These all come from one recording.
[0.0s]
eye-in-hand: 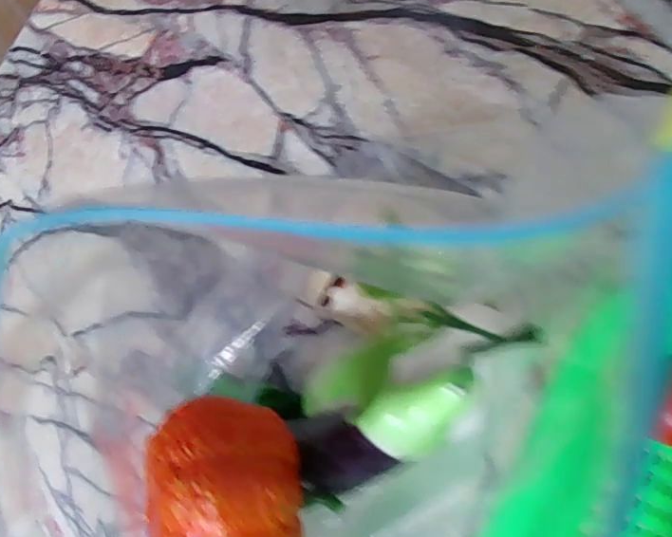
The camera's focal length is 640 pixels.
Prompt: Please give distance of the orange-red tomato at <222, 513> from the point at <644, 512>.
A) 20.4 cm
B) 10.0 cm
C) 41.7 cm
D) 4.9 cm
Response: A

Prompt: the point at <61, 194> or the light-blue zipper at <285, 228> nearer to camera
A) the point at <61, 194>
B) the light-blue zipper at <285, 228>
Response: B

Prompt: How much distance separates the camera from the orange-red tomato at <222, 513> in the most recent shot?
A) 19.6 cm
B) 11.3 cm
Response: A

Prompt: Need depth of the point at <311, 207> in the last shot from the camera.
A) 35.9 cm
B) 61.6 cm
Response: A

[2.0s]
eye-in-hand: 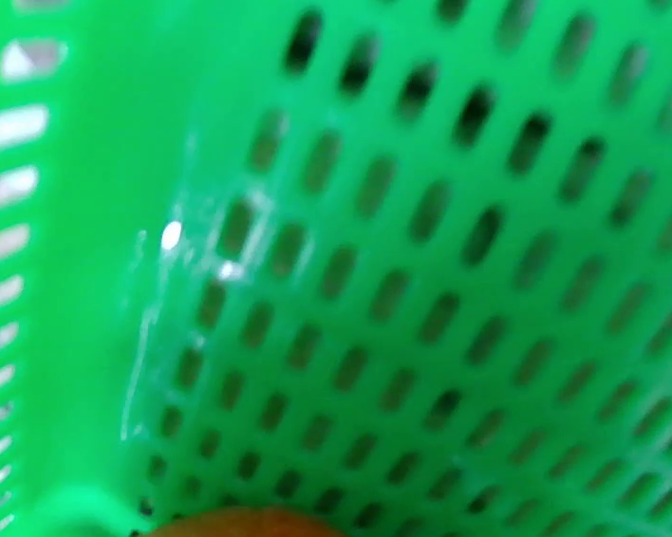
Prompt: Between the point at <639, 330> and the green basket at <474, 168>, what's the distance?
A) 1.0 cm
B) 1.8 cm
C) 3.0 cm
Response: C

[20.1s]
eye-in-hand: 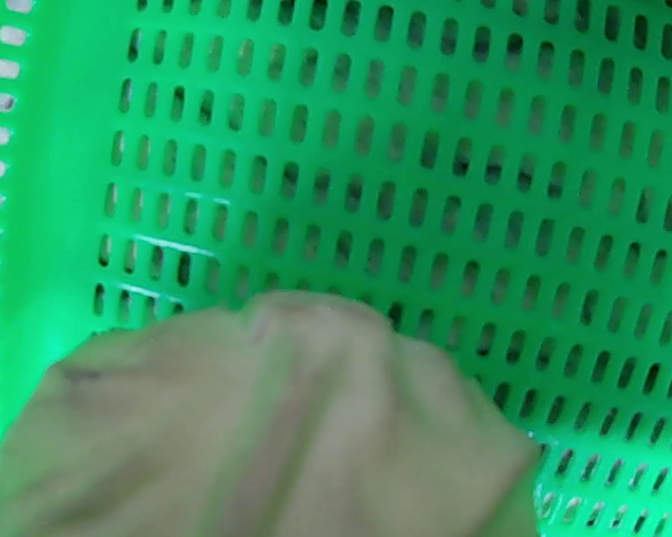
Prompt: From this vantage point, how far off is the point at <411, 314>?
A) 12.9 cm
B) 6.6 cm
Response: A

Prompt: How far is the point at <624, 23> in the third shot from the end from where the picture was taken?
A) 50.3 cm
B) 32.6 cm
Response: B

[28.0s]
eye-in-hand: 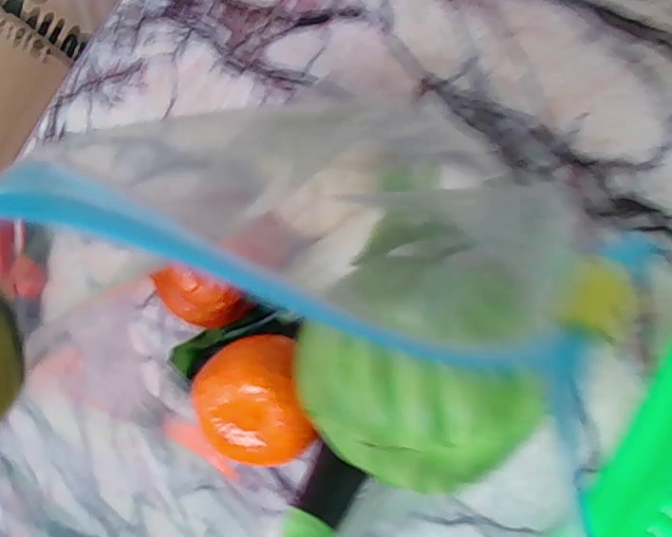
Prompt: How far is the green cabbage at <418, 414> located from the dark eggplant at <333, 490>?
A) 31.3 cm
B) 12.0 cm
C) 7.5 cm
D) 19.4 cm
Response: C

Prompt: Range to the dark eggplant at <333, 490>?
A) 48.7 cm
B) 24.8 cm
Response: B

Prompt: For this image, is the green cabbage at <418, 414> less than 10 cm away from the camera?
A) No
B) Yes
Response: A

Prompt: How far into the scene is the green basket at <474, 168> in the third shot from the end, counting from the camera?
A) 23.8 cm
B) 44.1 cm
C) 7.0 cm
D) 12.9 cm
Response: C

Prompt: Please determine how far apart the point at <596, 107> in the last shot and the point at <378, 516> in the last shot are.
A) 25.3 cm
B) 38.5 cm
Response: A

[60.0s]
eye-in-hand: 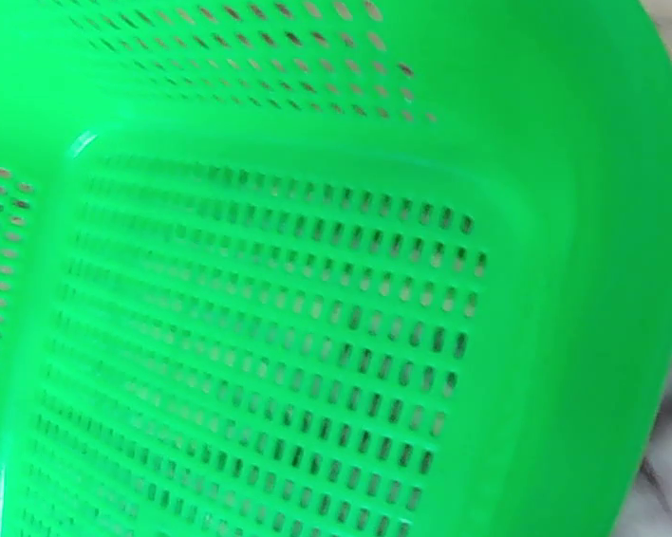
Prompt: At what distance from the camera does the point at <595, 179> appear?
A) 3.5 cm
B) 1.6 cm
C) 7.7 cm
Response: C

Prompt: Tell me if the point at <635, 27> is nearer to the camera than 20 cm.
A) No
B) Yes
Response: B

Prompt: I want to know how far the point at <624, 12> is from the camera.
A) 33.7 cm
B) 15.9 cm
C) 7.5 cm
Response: C

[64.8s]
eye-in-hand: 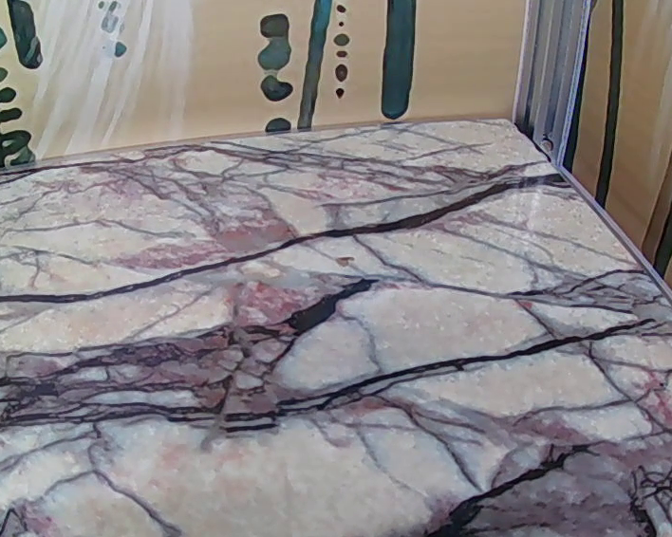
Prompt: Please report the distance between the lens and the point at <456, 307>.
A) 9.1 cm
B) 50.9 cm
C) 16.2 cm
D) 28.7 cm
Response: D

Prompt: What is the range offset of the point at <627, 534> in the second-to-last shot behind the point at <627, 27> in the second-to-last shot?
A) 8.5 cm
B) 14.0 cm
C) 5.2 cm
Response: A

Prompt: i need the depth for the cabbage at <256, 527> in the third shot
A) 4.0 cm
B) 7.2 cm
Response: B

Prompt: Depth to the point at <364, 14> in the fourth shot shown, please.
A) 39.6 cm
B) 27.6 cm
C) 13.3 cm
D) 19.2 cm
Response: A

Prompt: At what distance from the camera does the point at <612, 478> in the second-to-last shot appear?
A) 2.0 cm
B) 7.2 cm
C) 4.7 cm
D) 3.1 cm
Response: B

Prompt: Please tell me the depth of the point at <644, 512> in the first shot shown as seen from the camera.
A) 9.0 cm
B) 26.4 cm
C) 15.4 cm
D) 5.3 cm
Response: B

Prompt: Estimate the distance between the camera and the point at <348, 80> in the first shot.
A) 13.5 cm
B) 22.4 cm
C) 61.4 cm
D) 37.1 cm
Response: D

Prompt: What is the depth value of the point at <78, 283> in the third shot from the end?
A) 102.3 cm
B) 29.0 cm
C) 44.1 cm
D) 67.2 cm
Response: C

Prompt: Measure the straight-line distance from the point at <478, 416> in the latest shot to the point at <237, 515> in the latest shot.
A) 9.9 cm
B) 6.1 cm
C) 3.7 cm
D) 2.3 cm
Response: A

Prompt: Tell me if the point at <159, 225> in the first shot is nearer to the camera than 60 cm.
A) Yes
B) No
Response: A

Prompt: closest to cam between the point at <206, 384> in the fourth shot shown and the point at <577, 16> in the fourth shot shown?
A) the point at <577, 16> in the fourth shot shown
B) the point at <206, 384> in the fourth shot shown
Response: B

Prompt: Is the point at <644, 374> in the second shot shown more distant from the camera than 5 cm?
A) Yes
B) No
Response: A

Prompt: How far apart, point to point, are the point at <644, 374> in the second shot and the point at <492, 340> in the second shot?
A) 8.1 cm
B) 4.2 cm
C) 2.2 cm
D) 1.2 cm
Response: C

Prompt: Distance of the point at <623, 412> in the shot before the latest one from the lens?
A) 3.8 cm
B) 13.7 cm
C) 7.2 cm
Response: C

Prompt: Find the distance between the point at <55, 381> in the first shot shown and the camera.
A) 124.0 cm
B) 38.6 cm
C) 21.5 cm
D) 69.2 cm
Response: B

